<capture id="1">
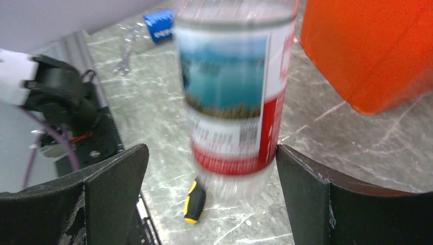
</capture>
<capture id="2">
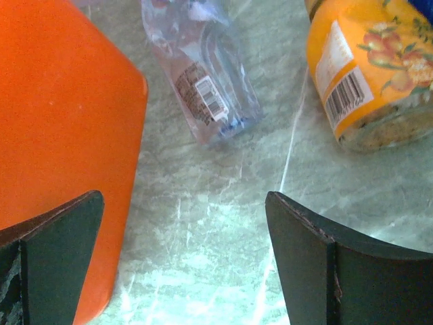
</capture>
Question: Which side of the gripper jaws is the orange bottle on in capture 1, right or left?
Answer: Right

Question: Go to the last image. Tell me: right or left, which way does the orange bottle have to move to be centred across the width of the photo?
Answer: Left

